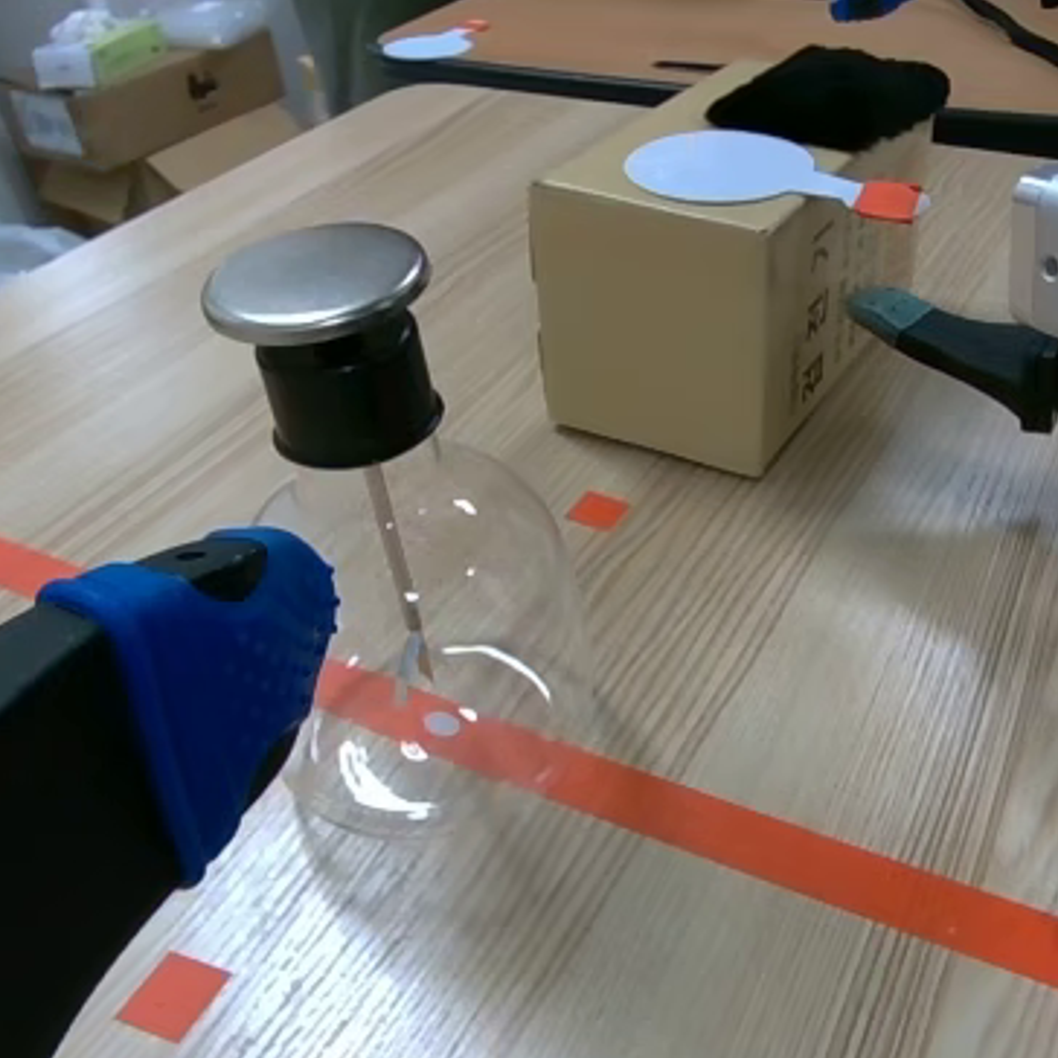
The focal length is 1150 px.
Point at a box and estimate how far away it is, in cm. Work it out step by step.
Pixel: (696, 332)
Edge pixels: (581, 155), (810, 410)
Apparent size = √((810 − 581)² + (410 − 155)²) = 343 px
Actual size ≈ 13.2 cm
Depth = focal length × actual size / apparent size = 1150 × 13.2 / 343 = 44.3 cm
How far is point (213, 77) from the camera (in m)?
2.084
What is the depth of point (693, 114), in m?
0.469
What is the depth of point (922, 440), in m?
0.463
